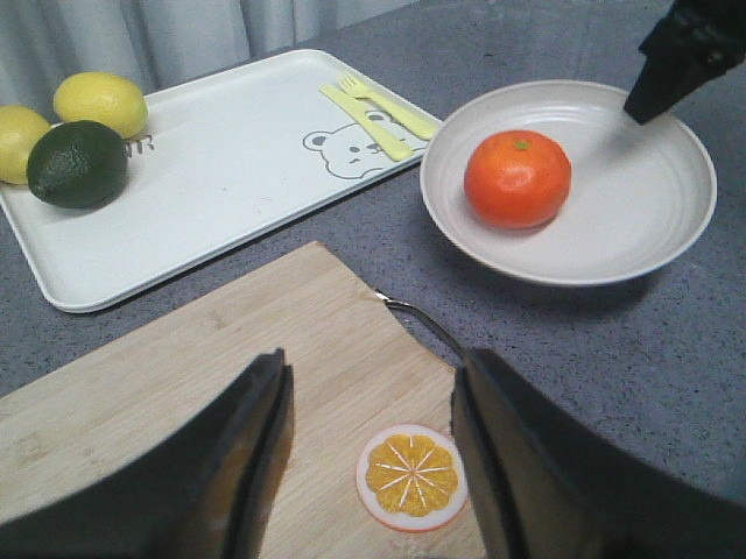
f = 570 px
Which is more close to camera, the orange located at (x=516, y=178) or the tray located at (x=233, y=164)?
orange
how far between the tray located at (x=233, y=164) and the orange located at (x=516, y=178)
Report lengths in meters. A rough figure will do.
0.27
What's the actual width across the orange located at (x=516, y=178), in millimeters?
74
